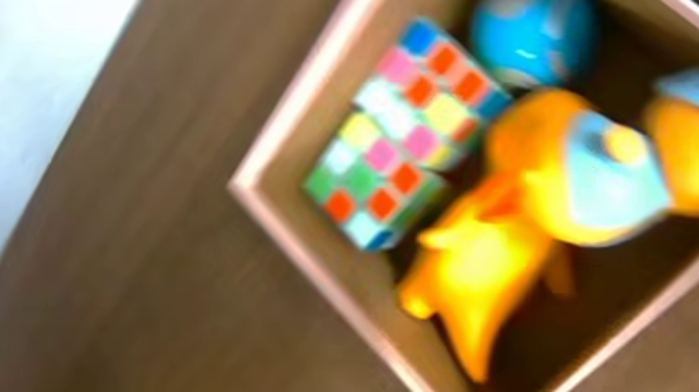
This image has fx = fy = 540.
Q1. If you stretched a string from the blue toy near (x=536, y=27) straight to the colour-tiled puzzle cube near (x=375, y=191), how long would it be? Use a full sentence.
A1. distance from the blue toy near (x=536, y=27) to the colour-tiled puzzle cube near (x=375, y=191) is roughly 4.6 in

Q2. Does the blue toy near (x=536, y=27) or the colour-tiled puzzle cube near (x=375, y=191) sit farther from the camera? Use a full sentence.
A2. In terms of distance to the camera, between the blue toy near (x=536, y=27) and the colour-tiled puzzle cube near (x=375, y=191) the larger belongs to the colour-tiled puzzle cube.

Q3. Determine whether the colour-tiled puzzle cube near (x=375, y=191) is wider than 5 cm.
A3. yes

